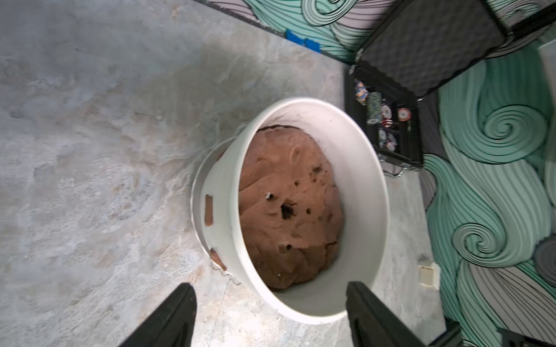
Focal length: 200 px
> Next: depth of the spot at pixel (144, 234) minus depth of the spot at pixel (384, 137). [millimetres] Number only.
-307
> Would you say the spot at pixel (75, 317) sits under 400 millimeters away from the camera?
Yes.
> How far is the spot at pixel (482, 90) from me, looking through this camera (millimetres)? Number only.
592
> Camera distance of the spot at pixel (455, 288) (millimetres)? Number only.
640
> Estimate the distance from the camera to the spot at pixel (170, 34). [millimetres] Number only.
329
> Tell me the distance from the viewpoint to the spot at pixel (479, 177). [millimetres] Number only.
599
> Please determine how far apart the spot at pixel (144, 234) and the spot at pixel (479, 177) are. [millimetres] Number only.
834
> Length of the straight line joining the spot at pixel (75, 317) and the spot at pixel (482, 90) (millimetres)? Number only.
962
